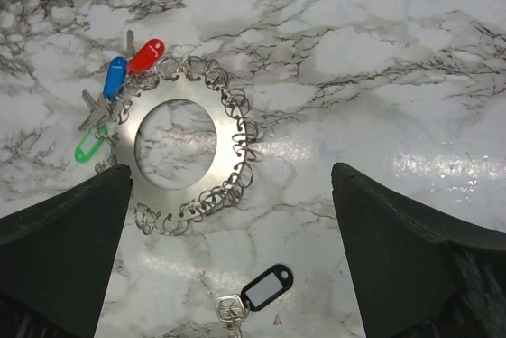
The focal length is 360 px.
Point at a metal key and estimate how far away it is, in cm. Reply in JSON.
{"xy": [232, 311], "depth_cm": 29.1}
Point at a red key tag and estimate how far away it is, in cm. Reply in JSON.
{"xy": [149, 53], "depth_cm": 36.2}
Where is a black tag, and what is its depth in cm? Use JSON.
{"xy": [275, 281], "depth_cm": 28.3}
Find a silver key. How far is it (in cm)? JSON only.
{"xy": [99, 106], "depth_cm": 37.2}
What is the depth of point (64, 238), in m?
0.095
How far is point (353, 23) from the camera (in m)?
0.302
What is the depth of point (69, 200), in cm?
10.3
